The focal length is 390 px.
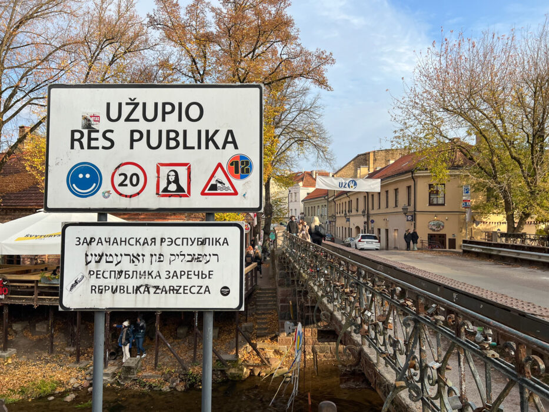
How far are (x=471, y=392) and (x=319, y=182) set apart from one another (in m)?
20.8

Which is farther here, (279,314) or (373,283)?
(279,314)

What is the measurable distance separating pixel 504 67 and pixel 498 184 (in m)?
6.00

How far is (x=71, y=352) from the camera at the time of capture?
56.5 ft

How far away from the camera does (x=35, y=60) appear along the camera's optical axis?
15805 mm

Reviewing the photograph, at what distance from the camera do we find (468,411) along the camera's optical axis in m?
2.96

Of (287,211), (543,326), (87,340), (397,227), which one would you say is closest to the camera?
(543,326)

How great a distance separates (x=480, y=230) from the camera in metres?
32.2

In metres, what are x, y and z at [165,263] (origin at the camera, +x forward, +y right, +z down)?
(2.21, -0.62, 0.32)

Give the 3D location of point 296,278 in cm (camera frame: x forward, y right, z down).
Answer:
(1764, 101, 327)

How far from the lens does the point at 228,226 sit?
222 cm

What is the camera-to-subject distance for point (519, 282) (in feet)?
33.1

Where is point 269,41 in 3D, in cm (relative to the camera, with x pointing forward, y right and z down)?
(1938, -23, -814)

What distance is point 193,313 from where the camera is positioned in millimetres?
18844

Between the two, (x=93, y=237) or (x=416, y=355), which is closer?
(x=93, y=237)

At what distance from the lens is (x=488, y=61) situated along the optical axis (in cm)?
1933

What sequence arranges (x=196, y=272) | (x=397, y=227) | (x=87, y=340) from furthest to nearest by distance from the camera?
1. (x=397, y=227)
2. (x=87, y=340)
3. (x=196, y=272)

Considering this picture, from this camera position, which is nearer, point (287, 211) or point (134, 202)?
point (134, 202)

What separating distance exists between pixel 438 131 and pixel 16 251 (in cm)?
2011

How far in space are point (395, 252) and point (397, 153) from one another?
36.3m

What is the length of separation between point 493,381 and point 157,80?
18573 mm

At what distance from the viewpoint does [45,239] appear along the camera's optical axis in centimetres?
1127

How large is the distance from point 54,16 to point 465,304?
18.5 meters
